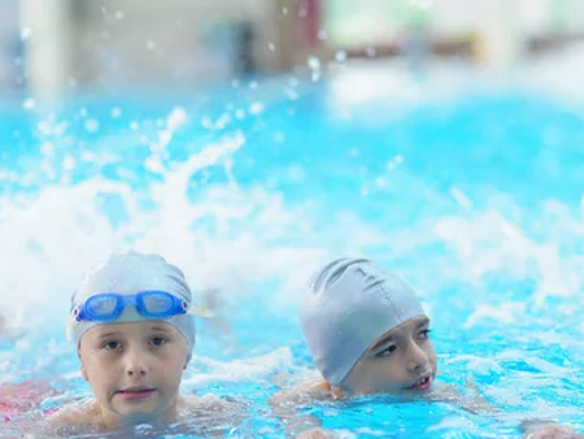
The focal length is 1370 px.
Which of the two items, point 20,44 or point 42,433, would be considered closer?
point 42,433

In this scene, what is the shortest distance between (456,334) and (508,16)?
16.2m

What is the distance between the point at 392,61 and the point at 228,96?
10467mm

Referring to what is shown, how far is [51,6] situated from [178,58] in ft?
11.7

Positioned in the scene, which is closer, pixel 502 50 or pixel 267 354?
pixel 267 354

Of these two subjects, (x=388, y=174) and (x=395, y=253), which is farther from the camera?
(x=388, y=174)

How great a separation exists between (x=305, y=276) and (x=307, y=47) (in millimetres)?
18253

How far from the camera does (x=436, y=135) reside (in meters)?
11.9

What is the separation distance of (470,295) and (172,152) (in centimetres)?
418

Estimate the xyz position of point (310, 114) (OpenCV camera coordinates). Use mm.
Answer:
(197, -1115, 14484)

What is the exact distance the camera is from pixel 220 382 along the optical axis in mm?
4901

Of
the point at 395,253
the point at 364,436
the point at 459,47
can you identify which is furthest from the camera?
the point at 459,47

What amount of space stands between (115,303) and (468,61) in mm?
21413

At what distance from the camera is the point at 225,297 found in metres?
6.48

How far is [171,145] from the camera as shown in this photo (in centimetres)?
1050

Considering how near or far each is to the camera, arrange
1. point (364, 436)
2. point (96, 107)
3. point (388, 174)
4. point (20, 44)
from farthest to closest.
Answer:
1. point (20, 44)
2. point (96, 107)
3. point (388, 174)
4. point (364, 436)

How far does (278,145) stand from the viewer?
39.8 ft

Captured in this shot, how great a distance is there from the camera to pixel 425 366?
4175mm

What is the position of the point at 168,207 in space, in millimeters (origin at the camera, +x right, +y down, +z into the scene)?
(-671, -67, 7447)

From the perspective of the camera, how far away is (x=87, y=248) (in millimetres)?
7077

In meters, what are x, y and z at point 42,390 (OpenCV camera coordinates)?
(-0.88, 0.60, 4.85)

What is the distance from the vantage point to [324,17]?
91.6 ft

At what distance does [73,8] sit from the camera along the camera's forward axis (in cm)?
2270
